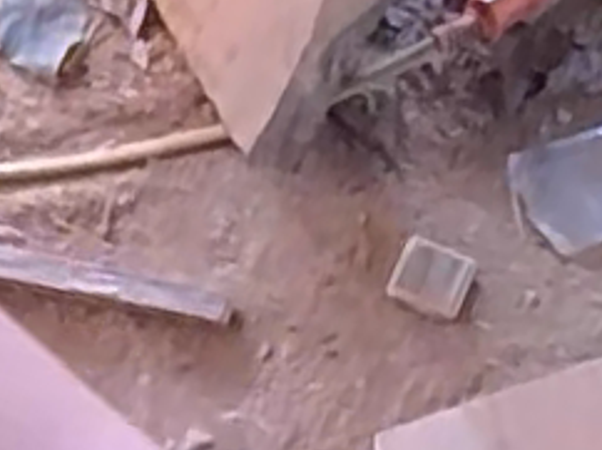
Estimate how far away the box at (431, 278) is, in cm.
61.5
